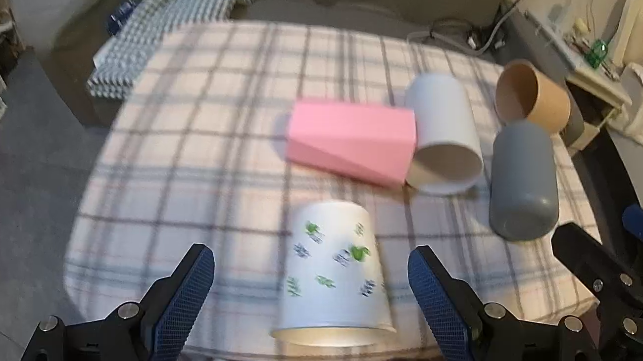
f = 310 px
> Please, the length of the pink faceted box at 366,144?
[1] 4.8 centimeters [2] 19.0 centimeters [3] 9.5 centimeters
[3]
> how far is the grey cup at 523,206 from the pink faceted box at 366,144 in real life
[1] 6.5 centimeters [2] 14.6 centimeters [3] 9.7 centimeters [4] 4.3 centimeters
[2]
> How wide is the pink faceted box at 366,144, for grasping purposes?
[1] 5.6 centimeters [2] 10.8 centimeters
[1]
